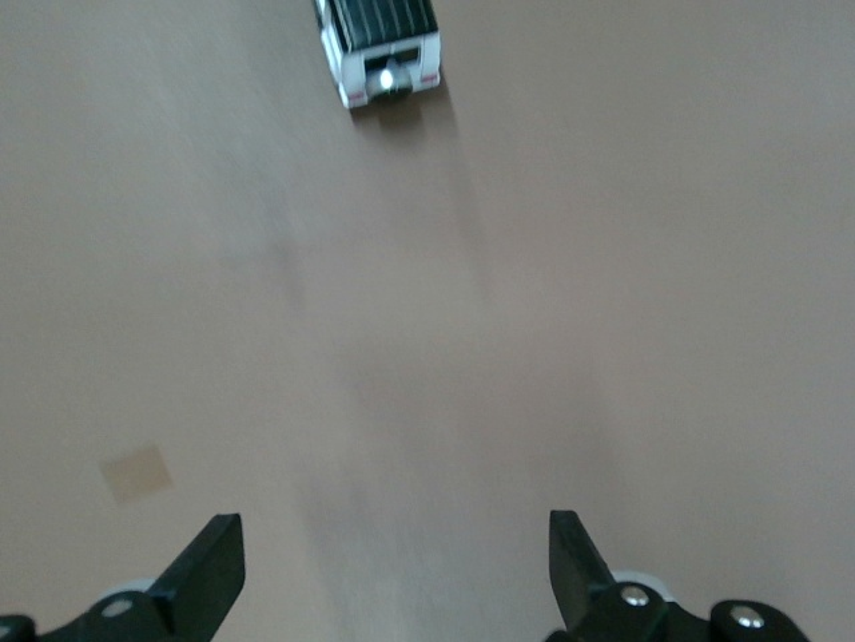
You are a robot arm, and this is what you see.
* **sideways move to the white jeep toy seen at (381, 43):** left by 1 cm
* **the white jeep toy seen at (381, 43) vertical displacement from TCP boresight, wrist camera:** up by 18 cm
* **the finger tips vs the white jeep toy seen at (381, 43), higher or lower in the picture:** lower
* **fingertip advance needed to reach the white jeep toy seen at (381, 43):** 7 cm
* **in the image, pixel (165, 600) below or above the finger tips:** below
